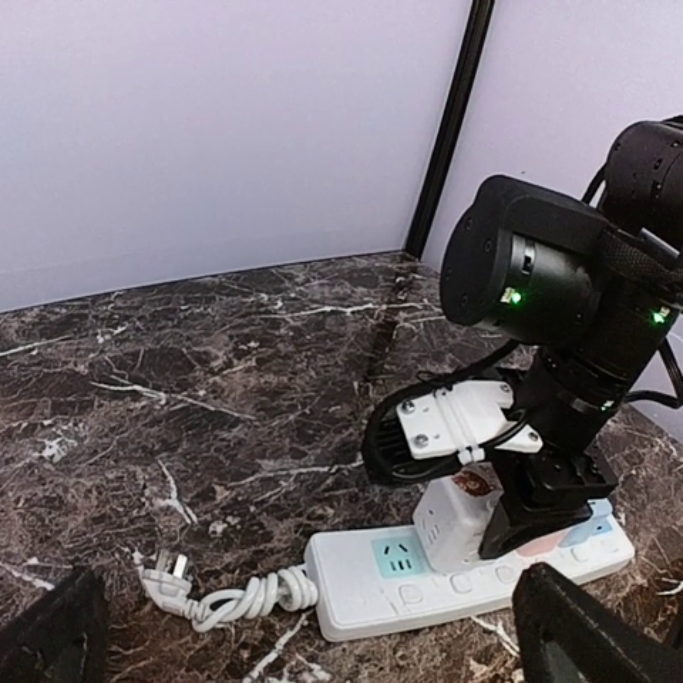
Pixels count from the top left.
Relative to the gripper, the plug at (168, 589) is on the left.
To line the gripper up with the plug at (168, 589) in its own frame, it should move 9 cm left and 17 cm down.
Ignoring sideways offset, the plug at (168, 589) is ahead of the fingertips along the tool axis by 13 cm.
